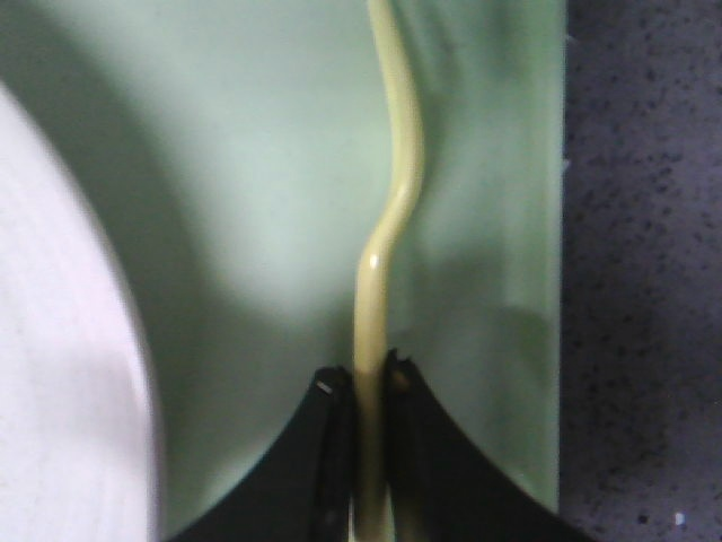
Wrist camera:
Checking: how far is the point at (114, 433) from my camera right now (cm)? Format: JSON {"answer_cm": 11.7}
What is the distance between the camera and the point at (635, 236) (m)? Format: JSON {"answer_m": 0.132}
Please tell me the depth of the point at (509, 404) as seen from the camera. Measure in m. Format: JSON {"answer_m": 0.133}
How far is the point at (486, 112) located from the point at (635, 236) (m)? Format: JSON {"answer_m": 0.046}
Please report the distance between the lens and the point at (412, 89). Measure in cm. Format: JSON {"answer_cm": 12.4}
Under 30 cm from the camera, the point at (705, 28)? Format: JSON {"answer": true}
